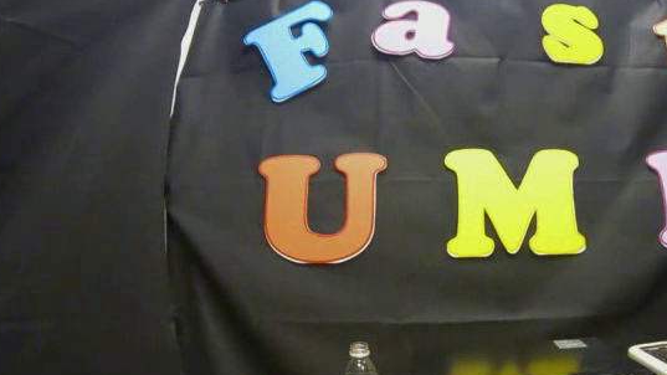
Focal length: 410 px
- Let me know the depth of point [427, 325]. Report lengths in cm. Leave out the unit.
= 83.2
- depth from camera for point [277, 334]
Report lengths in cm. Leave out the unit.
= 90.8
- Depth reading at point [186, 359] in cm? Leave out the unit.
= 93.8
